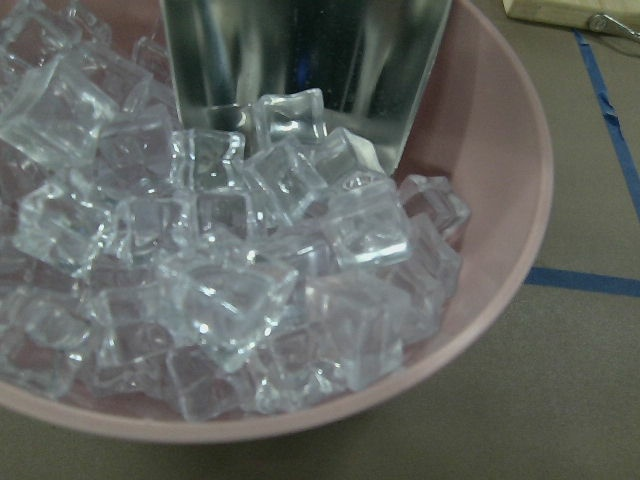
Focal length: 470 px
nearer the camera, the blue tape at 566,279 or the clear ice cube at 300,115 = The clear ice cube
